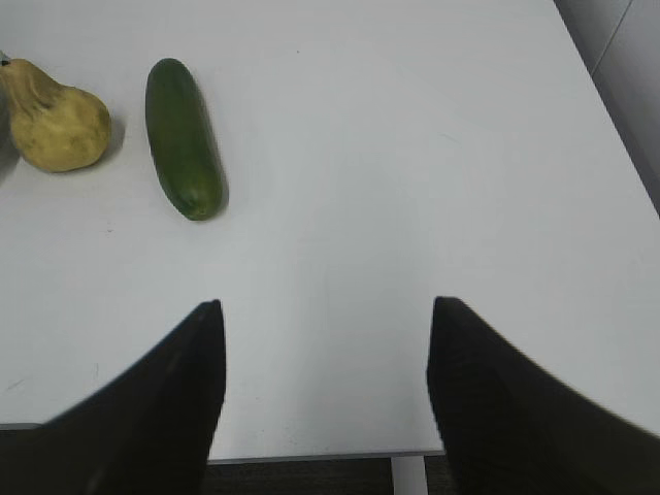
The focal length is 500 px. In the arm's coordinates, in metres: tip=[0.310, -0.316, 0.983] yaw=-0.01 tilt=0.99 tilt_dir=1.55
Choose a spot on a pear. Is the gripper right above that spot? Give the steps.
Pear: pixel (57, 124)
Where the gripper would land: (312, 466)
Gap right in the image: about -0.191 m
Gap up in the image: about 0.228 m
Image right, in the arm's axes = (cos(yaw), sin(yaw)) = (cos(-0.01), sin(-0.01)) = (1.000, -0.010)
Image up, in the arm's axes = (-sin(yaw), cos(yaw)) = (0.010, 1.000)
Move = gap right * image right + gap up * image up = -0.191 * (1.000, -0.010) + 0.228 * (0.010, 1.000) = (-0.189, 0.230) m
New position = tip + move = (0.310, -0.316) + (-0.189, 0.230) = (0.121, -0.086) m
Distance to move = sqrt((-0.189)^2 + 0.230^2) = 0.298 m
Lined up (within 0.02 m)? 0.298 >= 0.02, so no
